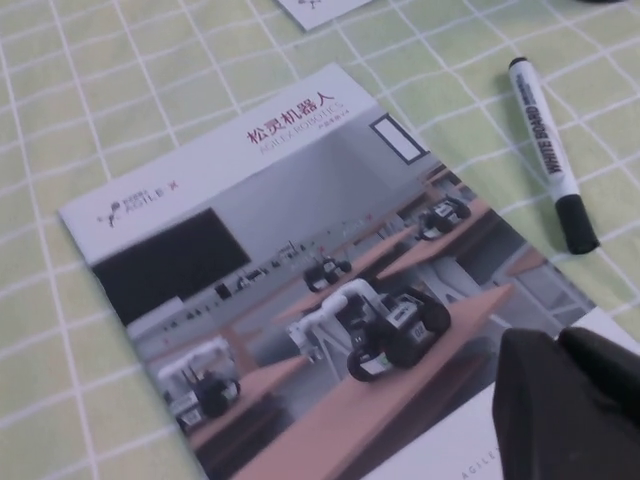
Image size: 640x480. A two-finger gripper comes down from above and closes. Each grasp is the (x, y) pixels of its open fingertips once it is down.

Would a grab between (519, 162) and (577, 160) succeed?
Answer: Yes

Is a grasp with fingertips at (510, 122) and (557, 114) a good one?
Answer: Yes

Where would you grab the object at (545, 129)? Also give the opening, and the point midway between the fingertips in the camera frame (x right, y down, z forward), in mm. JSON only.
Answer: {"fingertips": [[514, 155], [574, 147]], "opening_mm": 36, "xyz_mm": [139, -59, 368]}

